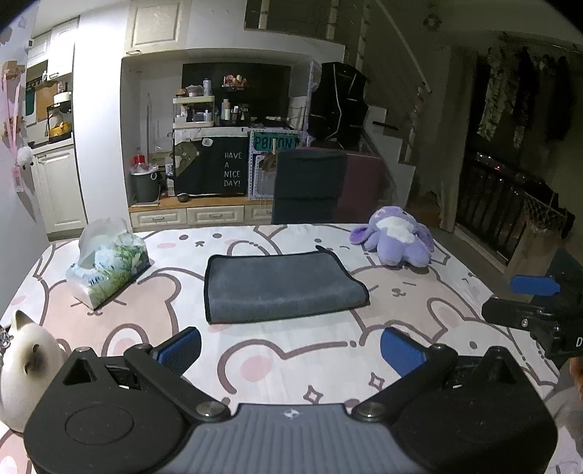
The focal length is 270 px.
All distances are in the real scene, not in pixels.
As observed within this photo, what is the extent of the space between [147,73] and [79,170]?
0.994m

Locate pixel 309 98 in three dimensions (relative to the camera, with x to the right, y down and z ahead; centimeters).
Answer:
(14.3, -123.9, 173.8)

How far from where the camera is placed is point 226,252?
1.995 ft

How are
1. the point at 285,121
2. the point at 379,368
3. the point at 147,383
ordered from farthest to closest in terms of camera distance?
the point at 285,121 → the point at 379,368 → the point at 147,383

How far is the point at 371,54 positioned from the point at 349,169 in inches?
41.37

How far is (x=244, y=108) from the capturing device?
6.018 feet

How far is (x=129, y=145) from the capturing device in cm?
174.7

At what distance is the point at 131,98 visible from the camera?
158.8 centimetres

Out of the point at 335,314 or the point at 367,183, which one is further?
the point at 367,183

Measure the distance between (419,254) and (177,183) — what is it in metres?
1.969

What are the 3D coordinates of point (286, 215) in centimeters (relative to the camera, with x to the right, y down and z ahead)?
(-2.1, -26.3, 138.4)

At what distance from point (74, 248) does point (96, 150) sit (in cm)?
158.5

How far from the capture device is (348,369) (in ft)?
1.254

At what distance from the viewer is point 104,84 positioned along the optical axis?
4.172ft

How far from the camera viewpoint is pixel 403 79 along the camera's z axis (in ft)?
5.916

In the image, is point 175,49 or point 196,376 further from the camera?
point 175,49

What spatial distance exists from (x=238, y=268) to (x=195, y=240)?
0.558ft

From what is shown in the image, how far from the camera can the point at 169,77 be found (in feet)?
5.687

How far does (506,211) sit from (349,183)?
1694mm

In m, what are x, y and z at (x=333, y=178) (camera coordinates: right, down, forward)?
(0.223, -0.451, 1.340)

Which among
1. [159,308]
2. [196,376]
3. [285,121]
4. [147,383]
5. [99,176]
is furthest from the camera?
[285,121]

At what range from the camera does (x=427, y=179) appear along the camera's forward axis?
2778 millimetres
